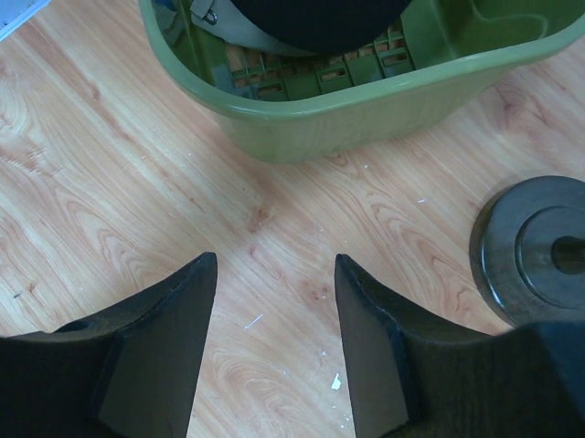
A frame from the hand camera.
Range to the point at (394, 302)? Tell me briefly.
Close to 94 millimetres.
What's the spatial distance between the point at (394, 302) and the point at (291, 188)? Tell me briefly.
They're about 262 millimetres apart.
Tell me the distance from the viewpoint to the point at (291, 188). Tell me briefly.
I'd say 350 millimetres.
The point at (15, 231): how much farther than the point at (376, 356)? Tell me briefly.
By about 255 millimetres.
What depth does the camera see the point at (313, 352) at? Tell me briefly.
About 328 millimetres.
